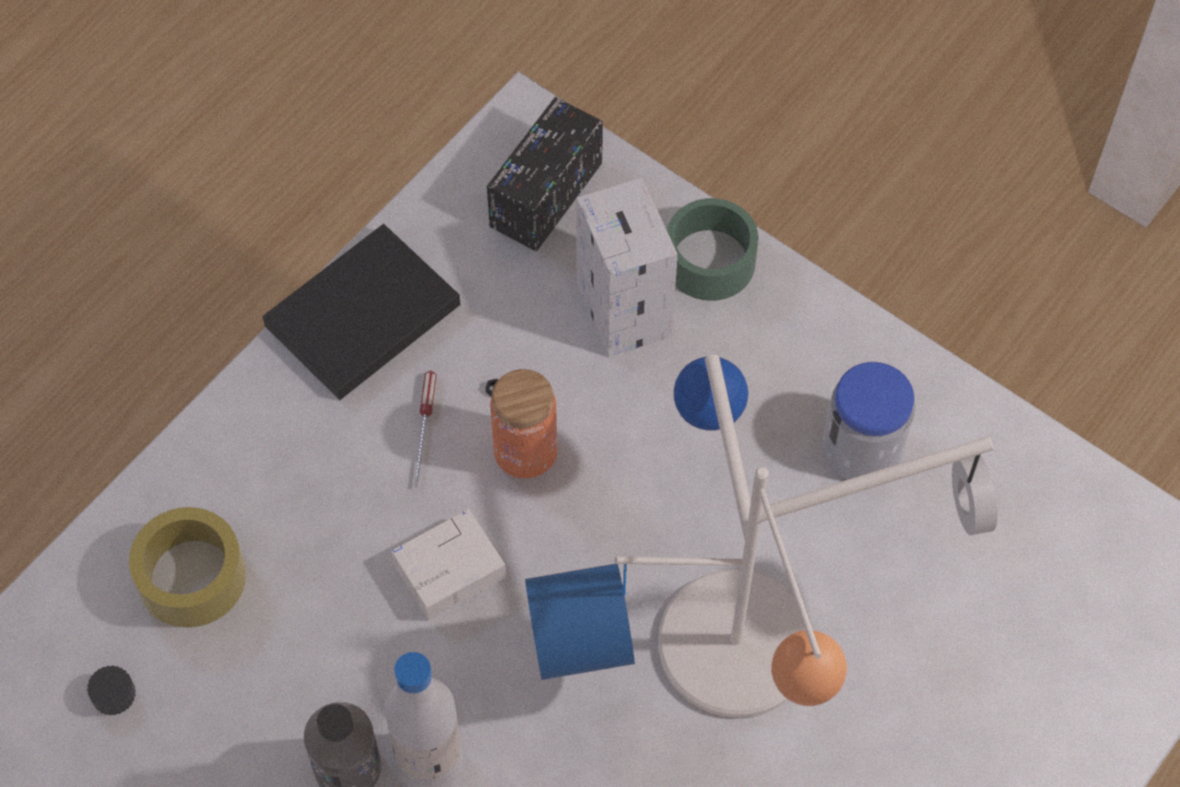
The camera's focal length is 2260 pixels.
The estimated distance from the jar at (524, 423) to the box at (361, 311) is twenty-six centimetres.
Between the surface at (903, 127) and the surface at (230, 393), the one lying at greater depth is the surface at (903, 127).
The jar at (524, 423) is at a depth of two hundred nine centimetres.
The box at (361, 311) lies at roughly two hundred twenty-five centimetres from the camera.
